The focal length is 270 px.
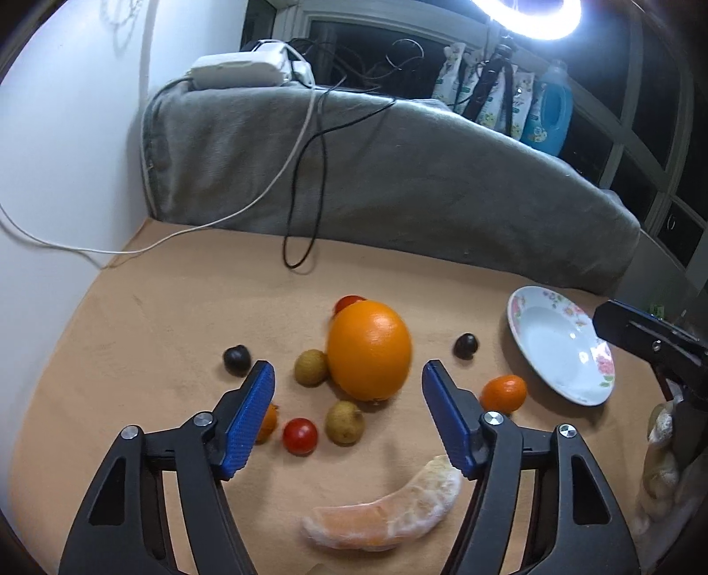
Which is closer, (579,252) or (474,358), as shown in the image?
(474,358)

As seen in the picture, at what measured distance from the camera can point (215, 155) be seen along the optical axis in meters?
0.267

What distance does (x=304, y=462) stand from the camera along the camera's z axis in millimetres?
154

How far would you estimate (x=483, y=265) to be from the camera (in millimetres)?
367

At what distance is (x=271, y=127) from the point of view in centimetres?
25.0

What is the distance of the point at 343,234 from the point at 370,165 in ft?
0.317

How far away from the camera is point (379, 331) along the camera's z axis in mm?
178

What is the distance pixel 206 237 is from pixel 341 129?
214mm

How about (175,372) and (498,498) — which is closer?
(498,498)

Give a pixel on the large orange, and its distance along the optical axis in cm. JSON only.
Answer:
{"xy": [369, 349], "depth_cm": 17.2}

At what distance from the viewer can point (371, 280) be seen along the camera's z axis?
0.302 meters

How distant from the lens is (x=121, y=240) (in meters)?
0.261

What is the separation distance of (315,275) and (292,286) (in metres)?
0.030

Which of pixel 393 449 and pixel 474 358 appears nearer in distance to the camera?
pixel 393 449

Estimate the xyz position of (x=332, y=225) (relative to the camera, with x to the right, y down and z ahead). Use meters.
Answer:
(-0.022, -0.086, 0.336)

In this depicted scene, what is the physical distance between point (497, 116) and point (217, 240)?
693mm

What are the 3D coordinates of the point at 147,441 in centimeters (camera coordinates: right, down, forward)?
(-6.5, 4.8, 6.0)

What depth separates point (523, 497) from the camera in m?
0.135

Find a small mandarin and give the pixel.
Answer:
(268, 418)
